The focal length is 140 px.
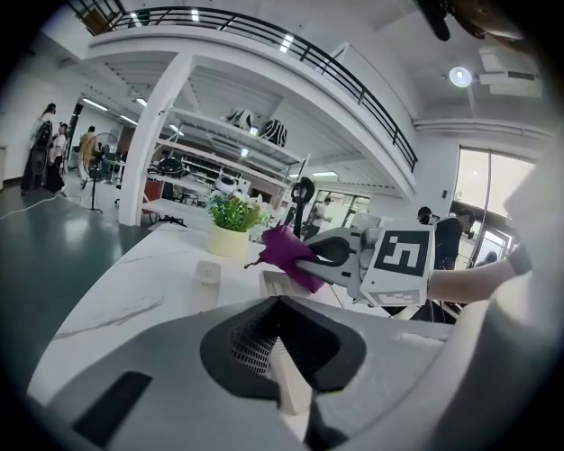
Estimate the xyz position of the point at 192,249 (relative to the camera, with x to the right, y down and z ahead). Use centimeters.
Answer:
(-24.0, 6.5, 32.2)

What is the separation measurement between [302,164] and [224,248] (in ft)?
5.859

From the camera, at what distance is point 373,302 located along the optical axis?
0.448ft

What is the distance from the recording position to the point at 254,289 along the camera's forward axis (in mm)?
278

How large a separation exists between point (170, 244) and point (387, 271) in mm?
441

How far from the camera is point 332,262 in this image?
195mm

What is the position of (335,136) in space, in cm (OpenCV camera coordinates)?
(107.2, -178.0, 235.5)

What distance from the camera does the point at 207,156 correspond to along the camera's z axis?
139.3 cm

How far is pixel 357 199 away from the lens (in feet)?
14.012

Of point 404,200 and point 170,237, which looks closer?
point 170,237

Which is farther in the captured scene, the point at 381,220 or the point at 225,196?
the point at 381,220

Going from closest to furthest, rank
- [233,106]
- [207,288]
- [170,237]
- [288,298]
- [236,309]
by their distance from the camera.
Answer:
[236,309], [288,298], [207,288], [170,237], [233,106]

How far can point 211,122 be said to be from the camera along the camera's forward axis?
4.280 ft

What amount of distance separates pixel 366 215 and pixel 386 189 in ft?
3.268

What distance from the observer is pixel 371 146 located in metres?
1.936

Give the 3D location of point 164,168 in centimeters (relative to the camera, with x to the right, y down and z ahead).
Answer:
(-143.4, -70.8, 128.6)

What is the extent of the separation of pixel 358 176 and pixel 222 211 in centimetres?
439.6

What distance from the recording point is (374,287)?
0.376 feet

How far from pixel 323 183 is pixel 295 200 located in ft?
15.375

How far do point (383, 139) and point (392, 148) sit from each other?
34.9 centimetres

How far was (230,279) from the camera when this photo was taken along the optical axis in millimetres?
278

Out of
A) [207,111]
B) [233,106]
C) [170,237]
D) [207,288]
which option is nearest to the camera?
[207,288]

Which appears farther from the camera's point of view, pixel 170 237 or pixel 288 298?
pixel 170 237
